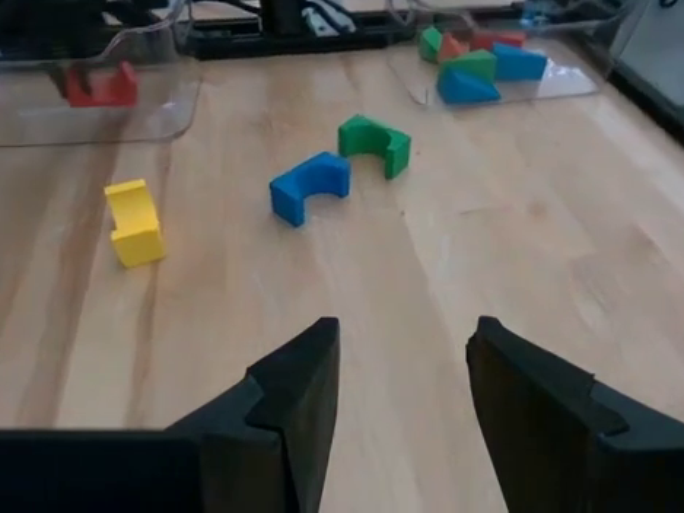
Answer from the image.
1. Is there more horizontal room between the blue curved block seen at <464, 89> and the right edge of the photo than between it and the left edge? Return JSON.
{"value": "no"}
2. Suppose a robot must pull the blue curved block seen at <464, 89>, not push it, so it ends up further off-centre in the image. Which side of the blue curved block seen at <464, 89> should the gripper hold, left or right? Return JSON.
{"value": "right"}
